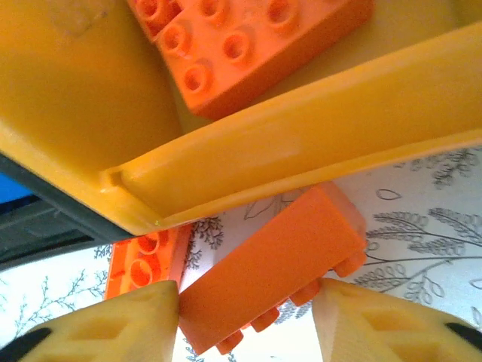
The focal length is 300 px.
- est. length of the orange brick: 7 centimeters
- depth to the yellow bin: 7 centimeters
